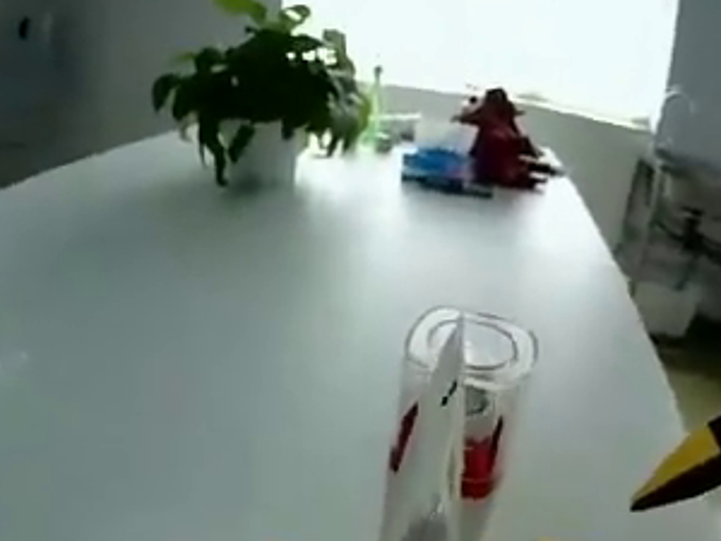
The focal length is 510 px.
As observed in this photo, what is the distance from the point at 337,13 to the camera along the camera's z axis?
2206mm

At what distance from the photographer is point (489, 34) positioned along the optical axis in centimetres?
206.8

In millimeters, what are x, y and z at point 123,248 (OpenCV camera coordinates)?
(-311, -33, 617)

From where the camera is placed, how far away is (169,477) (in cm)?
28.9

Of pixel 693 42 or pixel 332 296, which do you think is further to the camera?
pixel 693 42

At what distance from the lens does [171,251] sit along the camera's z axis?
2.014ft

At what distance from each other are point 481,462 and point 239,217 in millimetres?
651

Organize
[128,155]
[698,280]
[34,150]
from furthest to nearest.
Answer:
[34,150]
[698,280]
[128,155]

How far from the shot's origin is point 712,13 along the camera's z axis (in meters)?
1.646

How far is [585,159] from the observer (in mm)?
1999

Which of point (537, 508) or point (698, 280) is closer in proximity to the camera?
point (537, 508)

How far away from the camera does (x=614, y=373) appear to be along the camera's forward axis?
0.427 m

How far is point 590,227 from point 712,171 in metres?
1.423

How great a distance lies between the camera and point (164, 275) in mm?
551

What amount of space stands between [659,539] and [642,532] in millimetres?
13

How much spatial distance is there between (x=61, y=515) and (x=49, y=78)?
3149 mm

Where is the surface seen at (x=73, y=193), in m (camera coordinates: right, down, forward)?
(-0.547, -0.156, 0.851)

